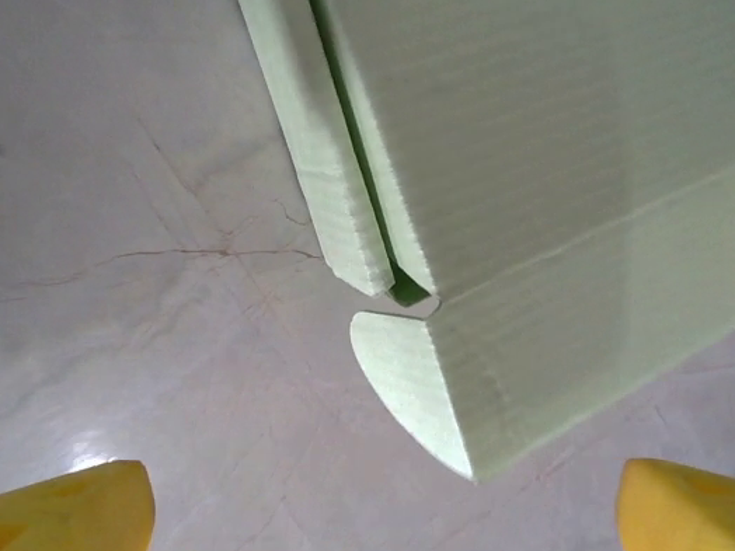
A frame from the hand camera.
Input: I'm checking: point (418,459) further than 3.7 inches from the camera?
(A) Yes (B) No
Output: (A) Yes
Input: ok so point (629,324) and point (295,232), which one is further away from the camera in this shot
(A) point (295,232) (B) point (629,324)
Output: (A) point (295,232)
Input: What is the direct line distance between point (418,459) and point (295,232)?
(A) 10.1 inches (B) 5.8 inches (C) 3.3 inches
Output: (C) 3.3 inches
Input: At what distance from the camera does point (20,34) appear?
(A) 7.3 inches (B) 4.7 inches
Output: (B) 4.7 inches
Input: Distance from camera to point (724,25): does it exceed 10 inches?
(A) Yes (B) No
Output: (B) No
